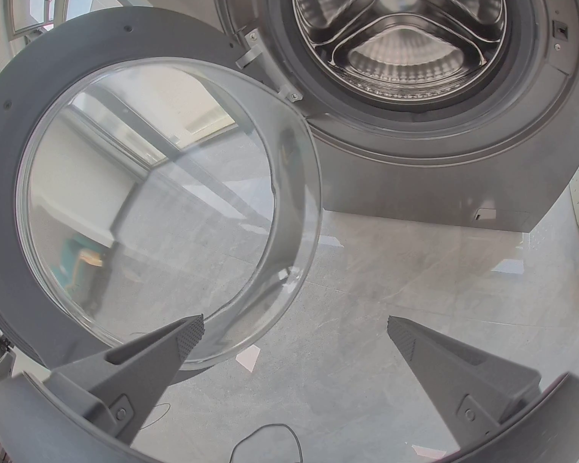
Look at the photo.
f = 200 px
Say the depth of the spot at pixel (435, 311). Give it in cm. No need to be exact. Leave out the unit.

37

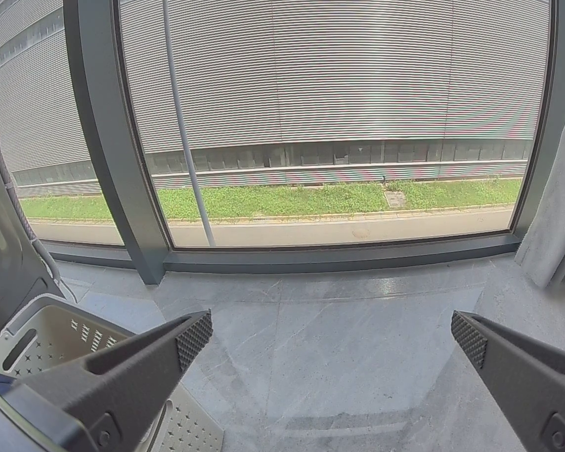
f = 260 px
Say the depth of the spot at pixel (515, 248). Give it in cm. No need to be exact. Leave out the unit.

78

